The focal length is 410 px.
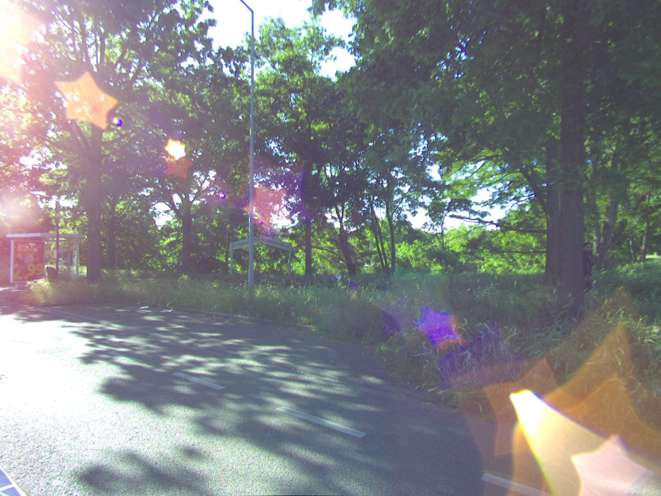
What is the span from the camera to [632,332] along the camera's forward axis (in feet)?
17.7

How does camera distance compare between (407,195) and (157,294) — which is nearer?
(157,294)

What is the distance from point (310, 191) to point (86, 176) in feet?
33.1

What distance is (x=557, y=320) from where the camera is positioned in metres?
5.57

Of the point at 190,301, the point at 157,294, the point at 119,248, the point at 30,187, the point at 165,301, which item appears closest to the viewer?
the point at 190,301

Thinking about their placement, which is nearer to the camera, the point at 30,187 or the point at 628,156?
the point at 628,156

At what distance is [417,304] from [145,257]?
95.3 feet

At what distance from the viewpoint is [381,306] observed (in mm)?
7530

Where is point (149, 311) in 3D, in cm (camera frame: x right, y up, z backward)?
(-508, -172, -1122)

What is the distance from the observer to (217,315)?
9.80 metres

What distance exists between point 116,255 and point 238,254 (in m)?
11.7

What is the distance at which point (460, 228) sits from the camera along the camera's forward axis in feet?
237

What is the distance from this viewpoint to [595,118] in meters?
4.93

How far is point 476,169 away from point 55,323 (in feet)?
83.2

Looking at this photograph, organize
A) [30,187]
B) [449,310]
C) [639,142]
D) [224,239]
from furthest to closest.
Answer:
1. [224,239]
2. [30,187]
3. [639,142]
4. [449,310]

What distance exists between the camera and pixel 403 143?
4706mm

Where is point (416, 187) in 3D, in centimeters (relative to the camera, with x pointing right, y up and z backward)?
(483, 335, -2381)

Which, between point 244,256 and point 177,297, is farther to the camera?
point 244,256

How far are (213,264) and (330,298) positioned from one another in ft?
63.0

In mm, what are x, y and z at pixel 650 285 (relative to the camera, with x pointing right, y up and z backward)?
(8529, -975, -11715)

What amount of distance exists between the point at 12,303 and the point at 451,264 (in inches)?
729

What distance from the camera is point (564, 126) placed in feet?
18.5

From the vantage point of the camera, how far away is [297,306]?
879cm
